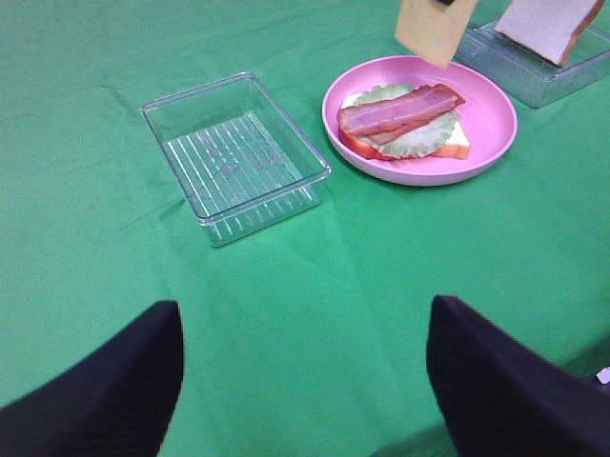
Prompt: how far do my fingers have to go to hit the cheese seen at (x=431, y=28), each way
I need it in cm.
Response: right by 13.8 cm, up by 7.3 cm, forward by 41.9 cm

